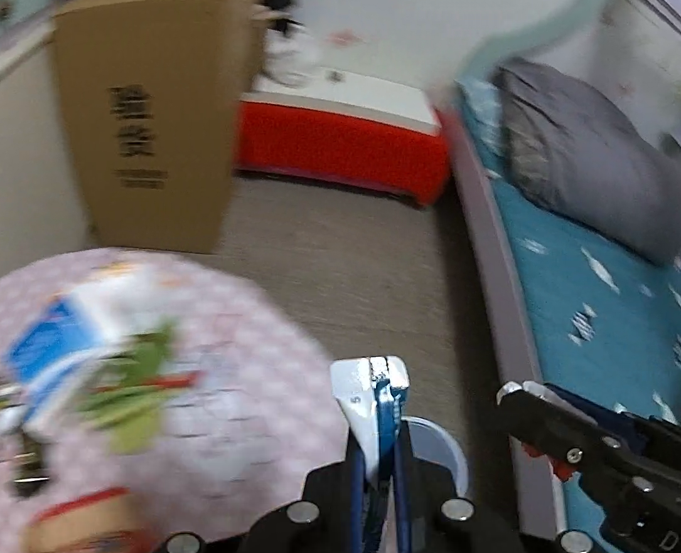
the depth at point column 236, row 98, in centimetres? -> 98.8 centimetres
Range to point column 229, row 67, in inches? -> 31.5 inches
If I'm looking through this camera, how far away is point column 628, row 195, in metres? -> 0.968 metres
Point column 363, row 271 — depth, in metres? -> 1.320 metres
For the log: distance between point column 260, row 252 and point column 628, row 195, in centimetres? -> 122.6 centimetres
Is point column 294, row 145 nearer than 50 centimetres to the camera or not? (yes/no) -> no
